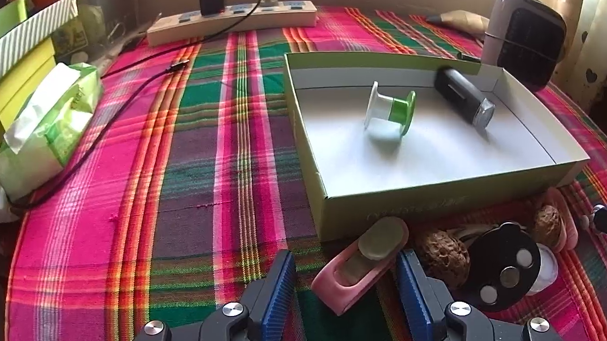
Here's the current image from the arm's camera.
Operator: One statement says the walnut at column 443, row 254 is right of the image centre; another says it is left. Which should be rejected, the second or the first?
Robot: the second
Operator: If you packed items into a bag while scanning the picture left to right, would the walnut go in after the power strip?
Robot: yes
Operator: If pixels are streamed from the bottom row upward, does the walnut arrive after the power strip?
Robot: no
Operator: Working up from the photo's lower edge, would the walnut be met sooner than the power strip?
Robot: yes
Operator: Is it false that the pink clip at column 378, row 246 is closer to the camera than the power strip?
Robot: no
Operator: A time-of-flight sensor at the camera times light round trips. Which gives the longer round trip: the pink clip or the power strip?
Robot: the power strip
